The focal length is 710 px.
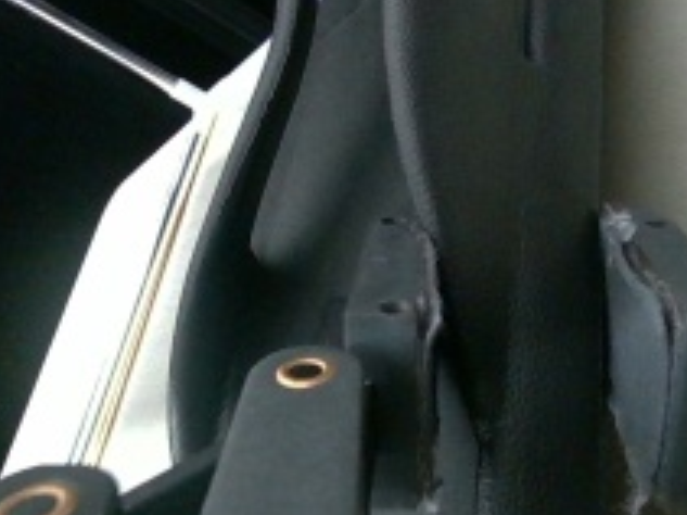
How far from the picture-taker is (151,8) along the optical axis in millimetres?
1385

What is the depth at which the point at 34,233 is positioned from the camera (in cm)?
122.2

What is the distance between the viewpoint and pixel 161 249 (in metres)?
0.40

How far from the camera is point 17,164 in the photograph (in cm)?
126.6

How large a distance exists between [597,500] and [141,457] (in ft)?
0.84

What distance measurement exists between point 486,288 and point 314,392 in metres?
0.03

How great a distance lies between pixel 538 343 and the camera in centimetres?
8.8

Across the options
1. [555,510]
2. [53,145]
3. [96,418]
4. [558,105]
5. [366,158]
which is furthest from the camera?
[53,145]

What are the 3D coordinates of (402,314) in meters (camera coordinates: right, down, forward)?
(0.006, 0.006, 0.075)

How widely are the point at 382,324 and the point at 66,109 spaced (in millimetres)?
1433

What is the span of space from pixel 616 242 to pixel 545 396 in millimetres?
21

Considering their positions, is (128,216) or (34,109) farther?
(34,109)

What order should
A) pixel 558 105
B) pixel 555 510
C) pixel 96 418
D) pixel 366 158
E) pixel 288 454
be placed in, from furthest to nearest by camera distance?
pixel 96 418, pixel 366 158, pixel 558 105, pixel 555 510, pixel 288 454

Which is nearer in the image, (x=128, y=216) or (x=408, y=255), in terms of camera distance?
(x=408, y=255)

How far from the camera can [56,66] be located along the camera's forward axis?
1410 millimetres

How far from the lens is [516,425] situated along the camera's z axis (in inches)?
3.31

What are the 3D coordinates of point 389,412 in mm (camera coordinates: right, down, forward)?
(5, 16, 76)

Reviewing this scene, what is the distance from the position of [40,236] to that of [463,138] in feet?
4.07

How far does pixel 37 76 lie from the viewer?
4.501 feet

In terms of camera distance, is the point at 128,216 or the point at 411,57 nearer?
the point at 411,57

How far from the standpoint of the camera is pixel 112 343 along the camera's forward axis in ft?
1.37

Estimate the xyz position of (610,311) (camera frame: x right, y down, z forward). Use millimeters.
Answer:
(34, 7, 87)
